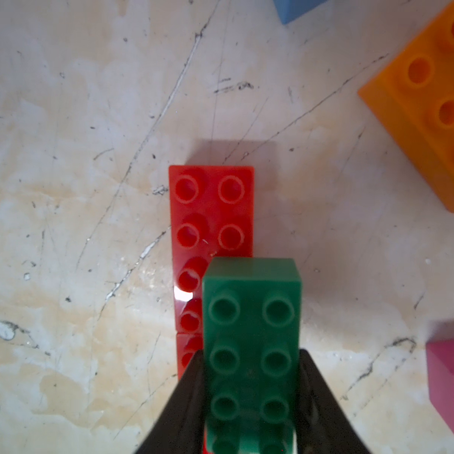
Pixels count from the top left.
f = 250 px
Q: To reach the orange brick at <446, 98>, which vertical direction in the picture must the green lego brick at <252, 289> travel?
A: up
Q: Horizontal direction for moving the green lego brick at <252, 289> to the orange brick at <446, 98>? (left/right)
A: right
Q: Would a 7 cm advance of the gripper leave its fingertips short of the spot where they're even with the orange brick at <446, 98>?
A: No
